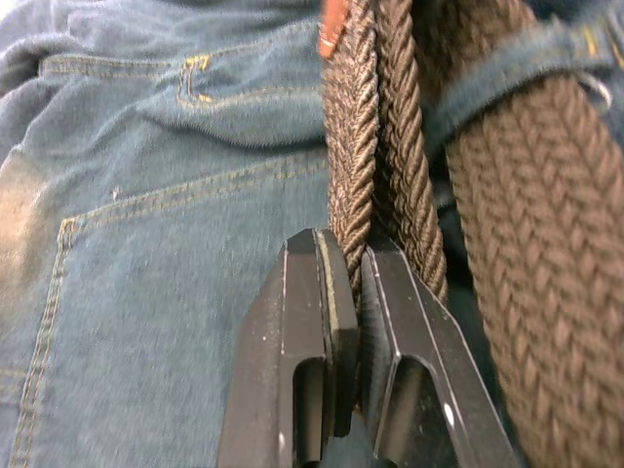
Q1. Less than 2 in between the lens and the spot at (585, 258)? Reply YES or NO.
A1. NO

Q2. Estimate the distance from the camera to the belt at (361, 166). Use inches. Digits only.
A2. 3.2

Q3. What's the depth of the spot at (286, 51) in this frame, in inches? Digits only.
A3. 6.8

Q4. Camera-wise, the spot at (15, 129) or the spot at (193, 63), which is closer?
A4. spot at (193, 63)

Q5. How much more depth does the spot at (51, 301) have than the spot at (194, 289), in inches? Digits only.
A5. 1.4

Q6. Range to the spot at (370, 152), in inches? Digits only.
A6. 3.3

Q7. How far apart, point to point, are the spot at (286, 51) and the belt at (361, 166), in inches? Digits only.
A7. 4.5

